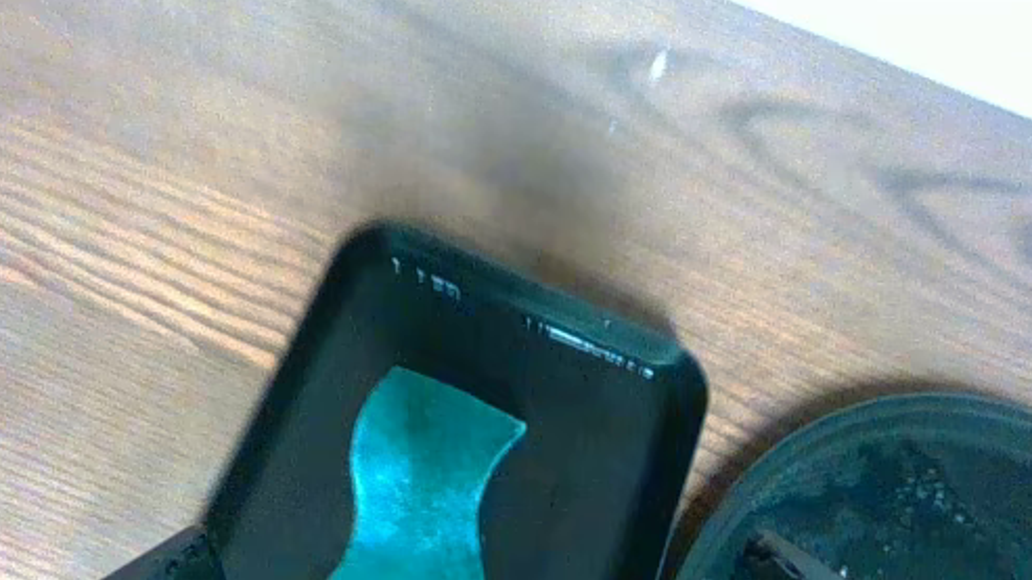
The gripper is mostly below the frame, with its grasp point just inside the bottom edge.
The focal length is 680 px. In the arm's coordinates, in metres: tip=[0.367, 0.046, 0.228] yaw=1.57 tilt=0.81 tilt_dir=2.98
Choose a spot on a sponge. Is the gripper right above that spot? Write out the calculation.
Sponge: at (413, 524)
Spot straight below the gripper: (396, 565)
Offset right in the image ≈ 0.006 m
Offset up in the image ≈ 0.017 m
Image right, in the arm's axes = (cos(yaw), sin(yaw)) = (cos(1.57), sin(1.57)) = (0.001, 1.000)
Image up, in the arm's axes = (-sin(yaw), cos(yaw)) = (-1.000, 0.001)
Move = offset right × image right + offset up × image up = 0.006 × (0.001, 1.000) + 0.017 × (-1.000, 0.001) = (-0.017, 0.006) m
Target = tip + move = (0.367, 0.046) + (-0.017, 0.006) = (0.350, 0.052) m
Length of the move = √((-0.017)² + 0.006²) = 0.018 m
Lined up (within 0.02 m)? 0.018 < 0.02, so yes
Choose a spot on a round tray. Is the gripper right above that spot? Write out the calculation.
Round tray: at (913, 555)
Spot straight below the gripper: (396, 565)
Offset right in the image ≈ 0.266 m
Offset up in the image ≈ 0.006 m
Image right, in the arm's axes = (cos(yaw), sin(yaw)) = (cos(1.57), sin(1.57)) = (0.001, 1.000)
Image up, in the arm's axes = (-sin(yaw), cos(yaw)) = (-1.000, 0.001)
Move = offset right × image right + offset up × image up = 0.266 × (0.001, 1.000) + 0.006 × (-1.000, 0.001) = (-0.006, 0.266) m
Target = tip + move = (0.367, 0.046) + (-0.006, 0.266) = (0.361, 0.312) m
Length of the move = √((-0.006)² + 0.266²) = 0.266 m
Lined up (within 0.02 m)? 0.266 ≥ 0.02, so no
